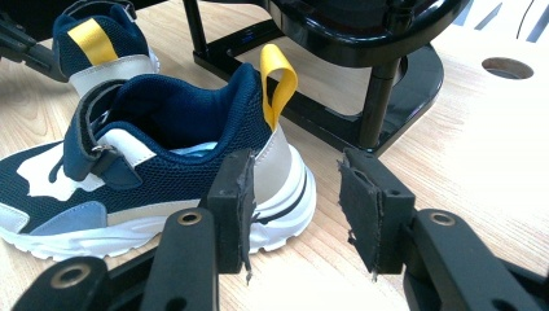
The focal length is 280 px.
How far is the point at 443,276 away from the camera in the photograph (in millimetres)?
55

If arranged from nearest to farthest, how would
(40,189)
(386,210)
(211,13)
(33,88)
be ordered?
(386,210), (40,189), (33,88), (211,13)

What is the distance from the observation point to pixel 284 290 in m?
0.17

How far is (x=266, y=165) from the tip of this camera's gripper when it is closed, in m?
0.04

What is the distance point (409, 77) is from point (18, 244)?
1.185 feet

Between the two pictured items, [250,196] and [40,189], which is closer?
[250,196]

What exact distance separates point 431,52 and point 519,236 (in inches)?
9.04

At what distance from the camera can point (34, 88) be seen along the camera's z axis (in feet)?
1.13

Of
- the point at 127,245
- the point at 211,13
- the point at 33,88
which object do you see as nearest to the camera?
the point at 127,245

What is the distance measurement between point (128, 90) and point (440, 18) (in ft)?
0.61

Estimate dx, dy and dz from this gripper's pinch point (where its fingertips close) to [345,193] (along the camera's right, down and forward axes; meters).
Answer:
(0.017, 0.007, -0.011)

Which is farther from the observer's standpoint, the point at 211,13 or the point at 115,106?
the point at 211,13

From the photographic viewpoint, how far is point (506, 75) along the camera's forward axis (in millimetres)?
316

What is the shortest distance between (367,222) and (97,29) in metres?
0.23

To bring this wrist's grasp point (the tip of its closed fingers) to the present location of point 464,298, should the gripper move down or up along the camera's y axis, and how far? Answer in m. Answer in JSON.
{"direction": "down", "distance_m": 0.018}

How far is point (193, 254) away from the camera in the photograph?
0.189 ft

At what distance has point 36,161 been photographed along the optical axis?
179mm

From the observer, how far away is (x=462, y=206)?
20.2 cm

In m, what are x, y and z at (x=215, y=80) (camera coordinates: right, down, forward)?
(-0.069, -0.088, 0.334)

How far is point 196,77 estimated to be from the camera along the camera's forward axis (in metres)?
0.34

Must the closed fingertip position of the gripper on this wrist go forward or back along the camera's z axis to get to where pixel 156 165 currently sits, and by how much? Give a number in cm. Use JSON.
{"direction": "forward", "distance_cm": 2.6}

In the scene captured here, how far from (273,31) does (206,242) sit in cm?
38.8

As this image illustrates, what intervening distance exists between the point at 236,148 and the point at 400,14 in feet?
0.39

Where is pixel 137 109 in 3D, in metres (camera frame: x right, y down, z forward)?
(-0.086, -0.029, 0.177)

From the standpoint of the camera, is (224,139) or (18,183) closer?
(224,139)

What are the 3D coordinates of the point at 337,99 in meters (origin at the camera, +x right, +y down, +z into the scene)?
(0.067, -0.059, 0.296)

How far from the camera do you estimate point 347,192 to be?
0.10m
